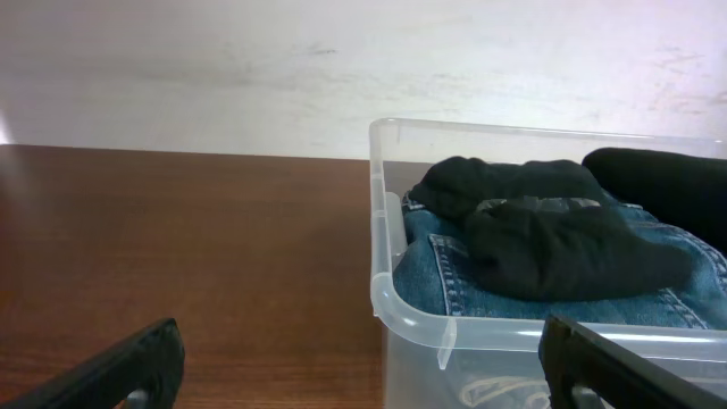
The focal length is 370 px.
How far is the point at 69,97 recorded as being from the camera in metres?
0.566

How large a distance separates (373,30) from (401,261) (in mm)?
418

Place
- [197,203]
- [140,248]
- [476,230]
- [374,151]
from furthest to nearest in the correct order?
[197,203], [140,248], [374,151], [476,230]

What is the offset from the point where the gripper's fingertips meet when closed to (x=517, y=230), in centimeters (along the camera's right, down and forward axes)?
(9.6, -1.8, 13.2)

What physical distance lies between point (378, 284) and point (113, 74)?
0.592 metres

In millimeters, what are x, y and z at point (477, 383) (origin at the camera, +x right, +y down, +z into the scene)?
(65, 102, 210)

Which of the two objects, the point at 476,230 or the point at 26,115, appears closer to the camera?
the point at 476,230

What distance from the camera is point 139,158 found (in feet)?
1.896

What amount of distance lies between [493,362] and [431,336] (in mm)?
70

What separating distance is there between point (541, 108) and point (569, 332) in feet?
1.995

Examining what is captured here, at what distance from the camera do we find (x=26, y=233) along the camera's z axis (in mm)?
397

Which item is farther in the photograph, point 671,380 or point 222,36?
point 222,36

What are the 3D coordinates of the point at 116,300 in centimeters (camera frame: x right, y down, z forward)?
(-21.9, 8.4, 32.3)

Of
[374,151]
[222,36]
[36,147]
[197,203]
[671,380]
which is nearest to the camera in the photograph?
[671,380]

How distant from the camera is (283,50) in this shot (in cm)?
54.9

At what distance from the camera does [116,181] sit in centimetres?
51.1

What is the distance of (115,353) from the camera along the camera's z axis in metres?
0.072

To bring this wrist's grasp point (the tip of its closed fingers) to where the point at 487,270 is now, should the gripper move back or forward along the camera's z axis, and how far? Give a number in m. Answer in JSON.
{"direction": "forward", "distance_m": 0.122}

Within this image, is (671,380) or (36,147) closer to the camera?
(671,380)

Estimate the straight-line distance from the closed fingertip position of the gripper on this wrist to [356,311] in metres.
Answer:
0.243

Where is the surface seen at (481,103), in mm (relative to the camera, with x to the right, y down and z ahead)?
(191, -165, 597)

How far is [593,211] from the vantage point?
0.794 feet

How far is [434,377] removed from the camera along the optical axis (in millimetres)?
208

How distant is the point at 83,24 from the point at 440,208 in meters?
0.578

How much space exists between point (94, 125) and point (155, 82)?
0.130 m

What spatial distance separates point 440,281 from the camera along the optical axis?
0.225 metres

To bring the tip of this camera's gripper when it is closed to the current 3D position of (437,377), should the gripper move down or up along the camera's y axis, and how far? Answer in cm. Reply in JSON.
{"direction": "down", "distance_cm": 6.4}
